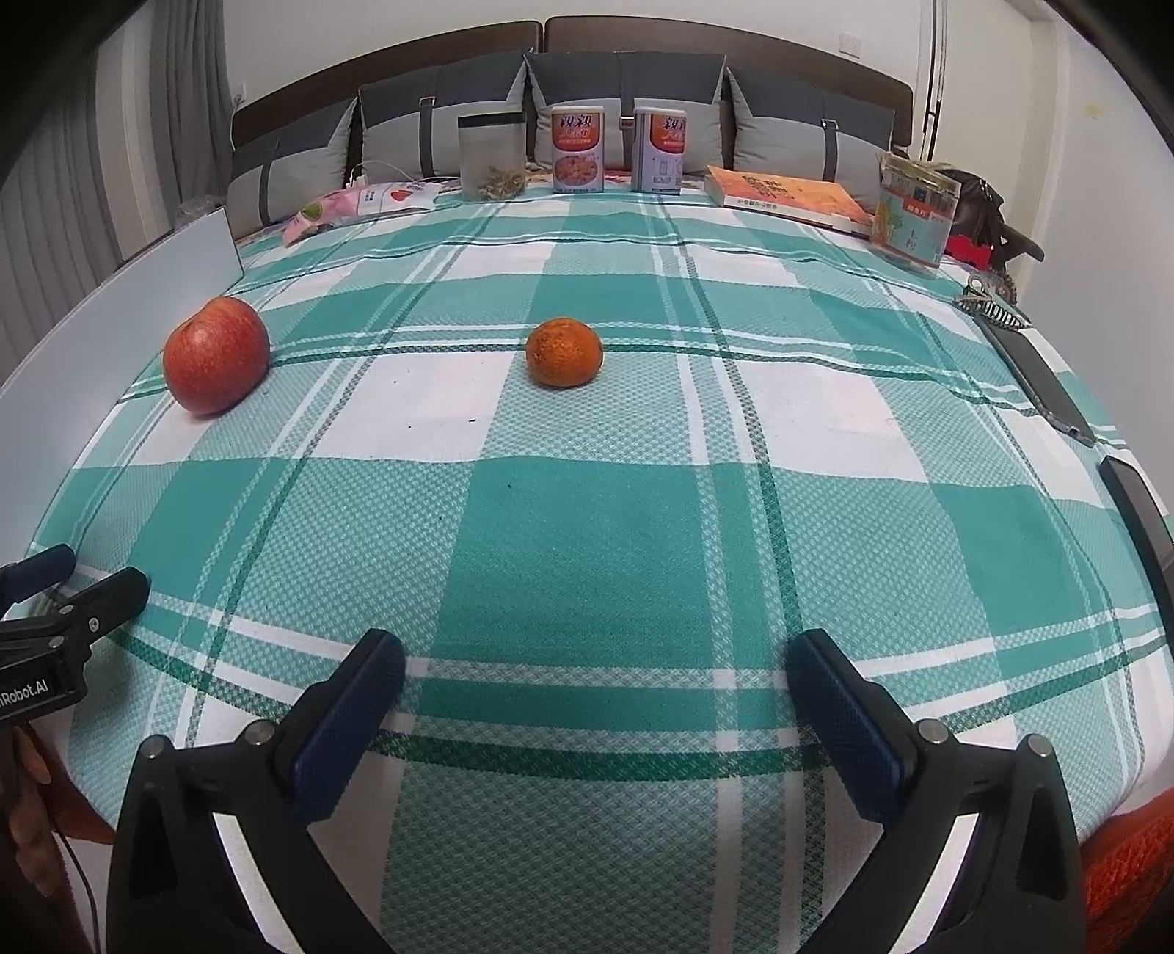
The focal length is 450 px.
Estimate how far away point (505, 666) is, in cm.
10.8
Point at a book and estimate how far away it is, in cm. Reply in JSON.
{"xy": [805, 200], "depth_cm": 42.4}
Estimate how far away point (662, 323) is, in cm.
22.2
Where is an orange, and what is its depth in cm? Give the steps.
Pixel: (564, 352)
Endpoints: (525, 352), (602, 352)
Size in the image = 602 - 525 = 77 px
Actual size: about 3.1 cm
Distance = focal length * actual size / size in the image = 450 * 3.1 / 77 = 18.1 cm
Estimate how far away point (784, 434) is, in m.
0.165
